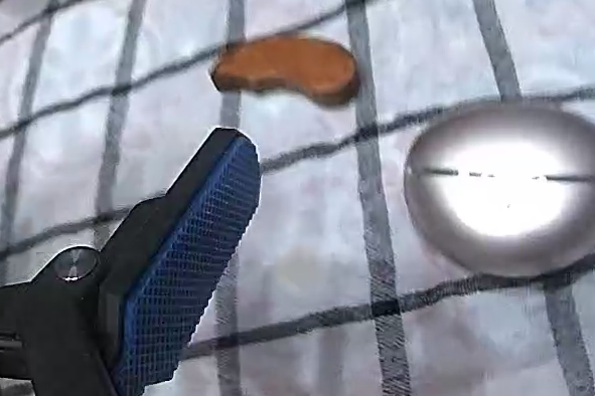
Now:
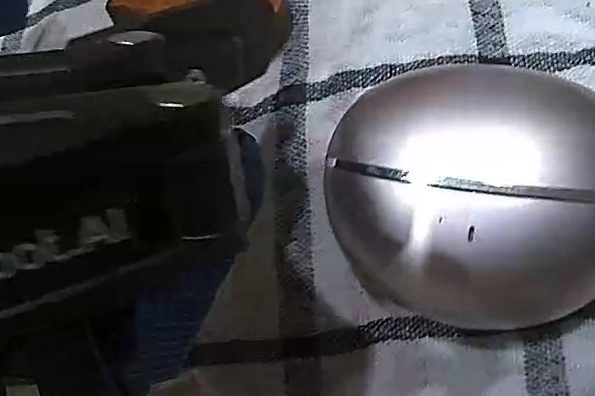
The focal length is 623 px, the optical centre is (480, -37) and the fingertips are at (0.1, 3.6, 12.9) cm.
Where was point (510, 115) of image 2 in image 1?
[529, 134]
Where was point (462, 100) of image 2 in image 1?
[496, 125]
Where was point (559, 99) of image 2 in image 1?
[559, 121]
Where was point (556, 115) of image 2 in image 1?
[559, 132]
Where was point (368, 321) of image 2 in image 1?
[435, 284]
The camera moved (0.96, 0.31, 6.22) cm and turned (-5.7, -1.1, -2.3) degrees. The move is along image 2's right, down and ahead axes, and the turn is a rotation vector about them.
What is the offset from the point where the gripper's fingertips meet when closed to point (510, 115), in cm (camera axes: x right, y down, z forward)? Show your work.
In image 1: (529, 134)
Lens distortion: too large to triangulate
Estimated depth ≈ 11.2 cm
Right of the camera = (x - centre x) · depth / focal length = (510 - 480) · 11.2 / 623 = 0.5 cm
Down from the camera = (y - centre y) · depth / focal length = (115 - (-37)) · 11.2 / 623 = 2.7 cm
Offset = (right, down, depth) - fingertips = (0.5, 2.7, 11.2) - (0.1, 3.6, 12.9) = (0.4, -0.9, -1.7) cm
If I closed now, would that point be between the fingertips? maybe
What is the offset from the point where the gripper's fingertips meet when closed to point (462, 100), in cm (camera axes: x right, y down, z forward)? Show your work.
In image 1: (496, 125)
Lens distortion: small
Corrected for the turn = (496, 125) rotated by (5.7, 1.1, 2.3) degrees = (502, 61)
Disparity in x = 502 - 462 = 40 px
Pixels from centre = 502 - 480 = 22 px
Depth = (focal length · move right - pixels from centre · move ahead) / disparity = (623 · 0.96 - 22 · 6.22) / 40 = (598.08 - 136.84) / 40 = 461.24 / 40 = 11.5 cm
Right of the camera = (x - centre x) · depth / focal length = (462 - 480) · 11.5 / 623 = -0.3 cm
Down from the camera = (y - centre y) · depth / focal length = (100 - (-37)) · 11.5 / 623 = 2.5 cm
Offset = (right, down, depth) - fingertips = (-0.3, 2.5, 11.5) - (0.1, 3.6, 12.9) = (-0.4, -1.1, -1.4) cm
If I closed now, would that point be between the fingertips? maybe
